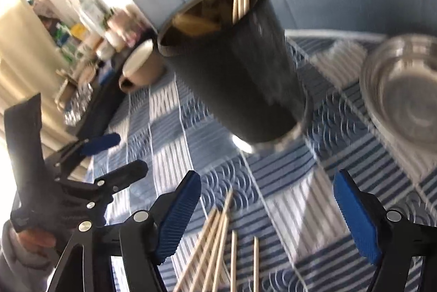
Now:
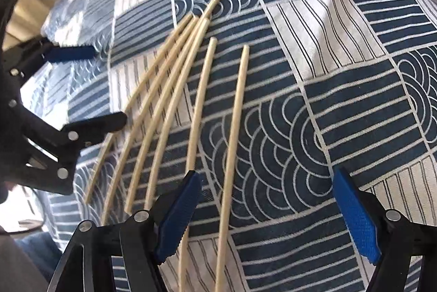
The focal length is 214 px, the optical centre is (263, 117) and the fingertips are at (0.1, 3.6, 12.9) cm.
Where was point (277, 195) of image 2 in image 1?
out of view
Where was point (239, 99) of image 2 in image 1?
[256, 276]
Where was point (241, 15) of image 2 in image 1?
[250, 212]
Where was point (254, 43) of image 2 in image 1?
[261, 236]
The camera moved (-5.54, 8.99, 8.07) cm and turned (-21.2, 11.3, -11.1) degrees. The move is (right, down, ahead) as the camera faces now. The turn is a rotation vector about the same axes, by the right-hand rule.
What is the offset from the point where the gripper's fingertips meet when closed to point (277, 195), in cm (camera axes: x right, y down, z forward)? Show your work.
In image 1: out of view, so can't triangulate
Estimated depth ~ 12.1 cm
Right of the camera ~ 0.8 cm
Down from the camera ~ 4.6 cm
Offset = (right, down, depth) - fingertips = (0.8, 4.6, 12.1) - (0.1, 3.6, 12.9) = (0.7, 1.0, -0.8) cm
Between the fingers? yes
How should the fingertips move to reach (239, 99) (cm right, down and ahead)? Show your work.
In image 1: (256, 276)
Lens distortion: too large to triangulate
Estimated depth ~ 13.5 cm
Right of the camera = (x - centre x) * depth / focal length = (239 - 263) * 13.5 / 214 = -1.5 cm
Down from the camera = (y - centre y) * depth / focal length = (99 - 117) * 13.5 / 214 = -1.1 cm
Offset = (right, down, depth) - fingertips = (-1.5, -1.1, 13.5) - (0.1, 3.6, 12.9) = (-1.6, -4.7, 0.6) cm
Between the fingers? no
